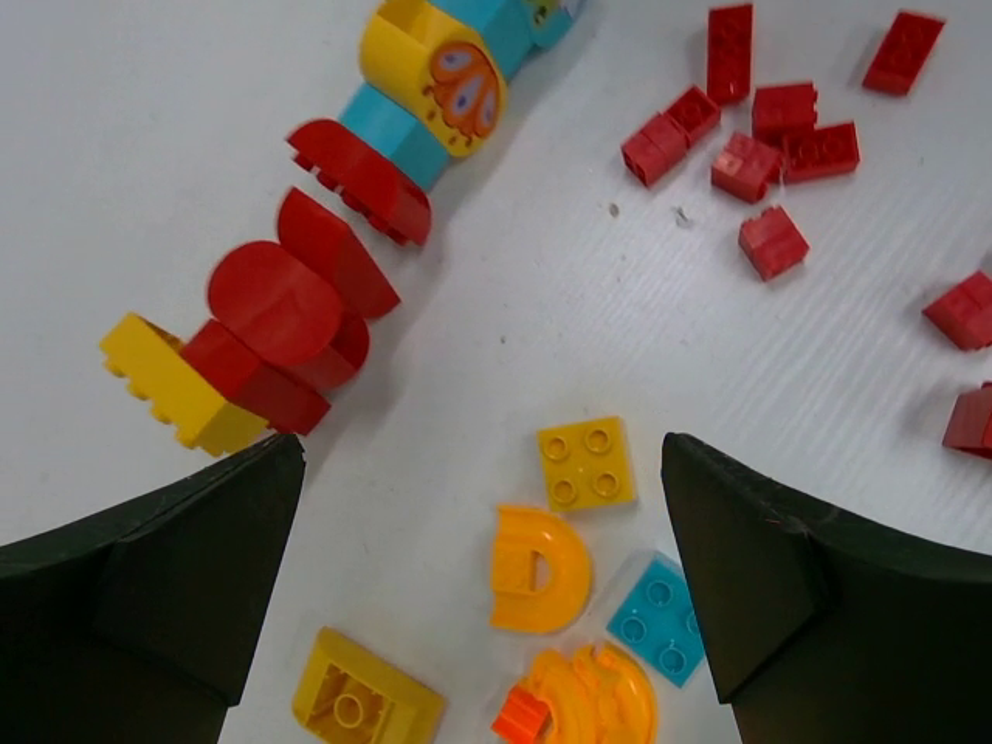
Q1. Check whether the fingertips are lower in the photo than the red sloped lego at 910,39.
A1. Yes

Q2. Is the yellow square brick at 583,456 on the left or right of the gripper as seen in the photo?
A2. Right

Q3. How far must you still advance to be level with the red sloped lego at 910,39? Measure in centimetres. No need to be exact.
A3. 14 centimetres

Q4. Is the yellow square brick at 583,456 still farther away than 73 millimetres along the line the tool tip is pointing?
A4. No

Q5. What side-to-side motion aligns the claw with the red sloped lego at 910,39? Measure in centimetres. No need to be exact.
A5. 15 centimetres right

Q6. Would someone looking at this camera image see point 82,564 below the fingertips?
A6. Yes

